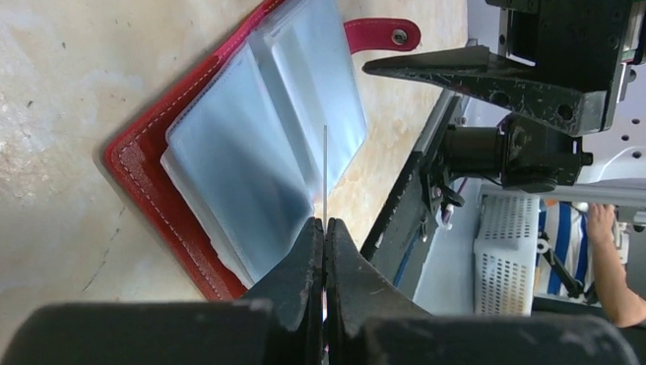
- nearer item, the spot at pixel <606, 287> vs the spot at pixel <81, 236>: The spot at pixel <81, 236>.
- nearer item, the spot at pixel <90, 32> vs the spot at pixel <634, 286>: The spot at pixel <90, 32>.
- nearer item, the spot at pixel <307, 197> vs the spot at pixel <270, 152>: The spot at pixel <270, 152>.
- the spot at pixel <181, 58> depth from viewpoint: 149mm.
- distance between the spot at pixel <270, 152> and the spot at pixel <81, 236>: 81mm.
